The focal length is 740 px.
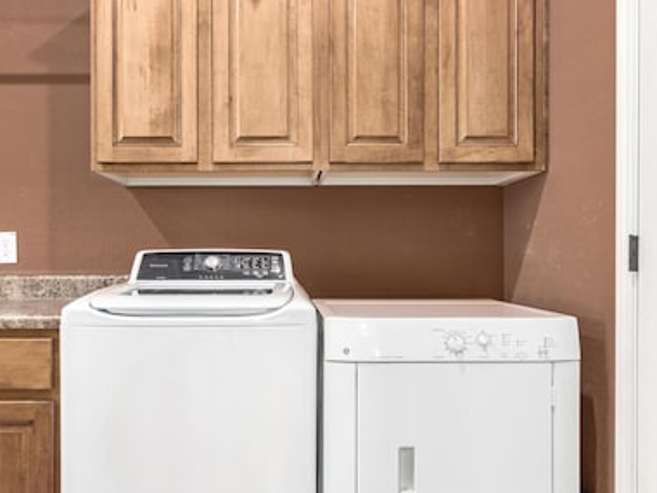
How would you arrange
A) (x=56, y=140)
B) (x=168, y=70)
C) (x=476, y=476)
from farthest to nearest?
(x=56, y=140) > (x=168, y=70) > (x=476, y=476)

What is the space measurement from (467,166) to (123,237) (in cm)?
128

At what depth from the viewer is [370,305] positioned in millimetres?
2234

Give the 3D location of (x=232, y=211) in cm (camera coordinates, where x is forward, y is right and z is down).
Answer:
(275, -36, -13)

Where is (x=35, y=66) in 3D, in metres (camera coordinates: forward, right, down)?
(2.70, -1.09, -0.67)

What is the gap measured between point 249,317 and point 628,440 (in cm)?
96

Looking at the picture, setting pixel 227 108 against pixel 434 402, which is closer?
pixel 434 402

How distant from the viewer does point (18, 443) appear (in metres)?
2.12

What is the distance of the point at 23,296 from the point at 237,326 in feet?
3.99

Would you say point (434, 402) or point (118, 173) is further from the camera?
point (118, 173)

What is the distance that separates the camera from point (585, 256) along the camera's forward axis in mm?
2039

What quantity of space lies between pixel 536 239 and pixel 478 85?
20.9 inches

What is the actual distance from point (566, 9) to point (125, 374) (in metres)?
1.61

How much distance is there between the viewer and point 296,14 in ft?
7.49

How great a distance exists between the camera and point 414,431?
72.3 inches

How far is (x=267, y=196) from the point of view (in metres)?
2.76

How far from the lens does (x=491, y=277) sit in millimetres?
2815

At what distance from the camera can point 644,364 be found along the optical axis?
1739mm

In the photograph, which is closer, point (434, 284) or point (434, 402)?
point (434, 402)

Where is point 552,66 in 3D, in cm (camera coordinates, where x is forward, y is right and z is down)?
(230, 68, -55)

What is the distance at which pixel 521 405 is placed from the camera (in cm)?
185

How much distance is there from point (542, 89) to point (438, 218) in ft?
2.17

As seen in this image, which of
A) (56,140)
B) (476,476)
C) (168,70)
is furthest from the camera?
(56,140)
